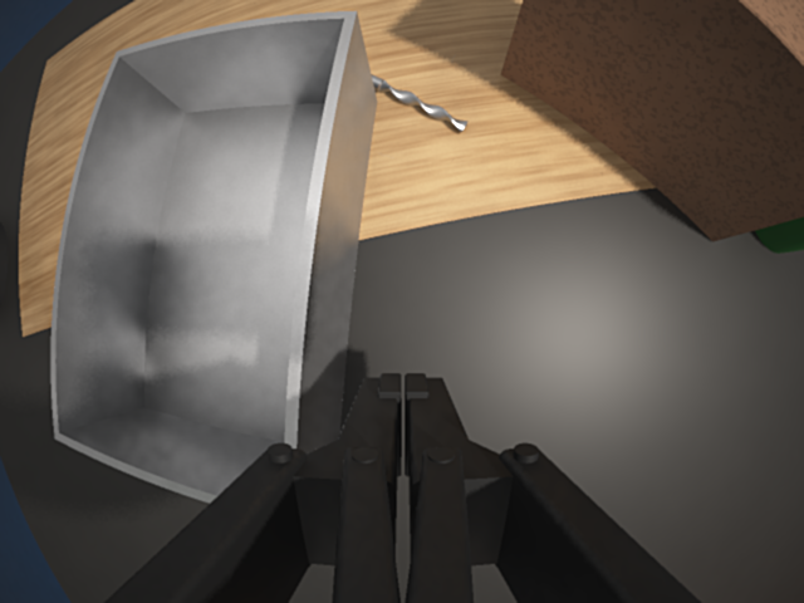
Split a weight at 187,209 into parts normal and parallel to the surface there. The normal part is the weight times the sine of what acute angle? 90 degrees
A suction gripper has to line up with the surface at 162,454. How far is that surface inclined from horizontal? 90 degrees
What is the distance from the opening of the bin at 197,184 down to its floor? 6 cm
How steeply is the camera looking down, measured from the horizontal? 86 degrees
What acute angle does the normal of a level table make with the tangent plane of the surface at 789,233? 1 degree
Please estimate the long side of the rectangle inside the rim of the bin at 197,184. 16 cm
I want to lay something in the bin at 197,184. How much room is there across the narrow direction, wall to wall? 10 cm
